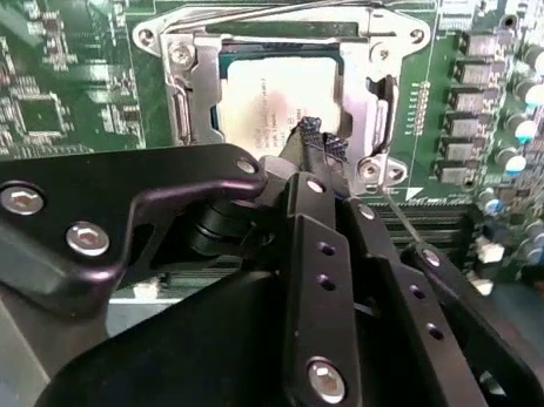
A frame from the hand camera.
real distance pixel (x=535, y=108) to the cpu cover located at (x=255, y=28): 11.0 cm
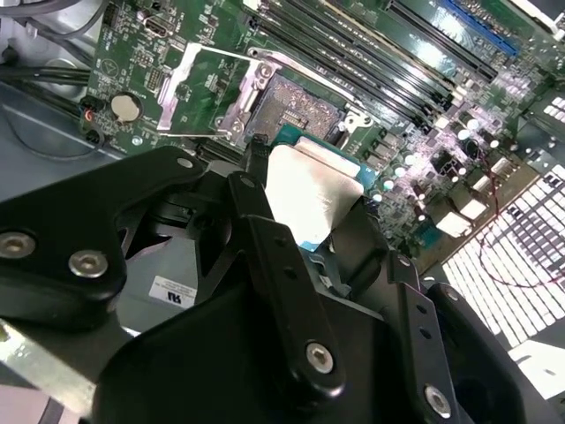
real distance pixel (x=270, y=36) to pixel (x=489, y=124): 17.2 cm
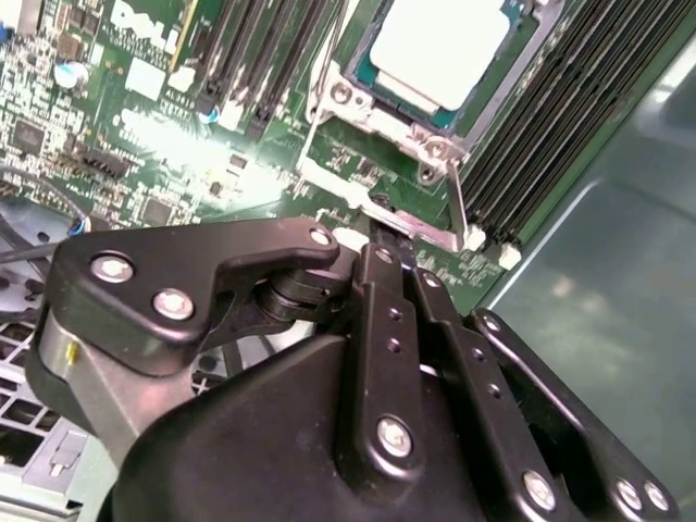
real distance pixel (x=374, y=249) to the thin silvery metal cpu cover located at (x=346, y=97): 7.9 cm
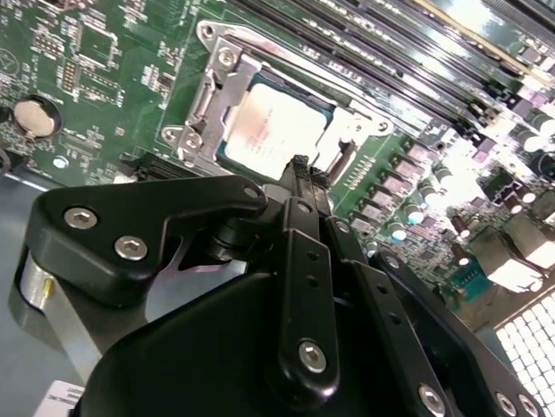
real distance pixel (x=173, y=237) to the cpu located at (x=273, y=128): 9.6 cm
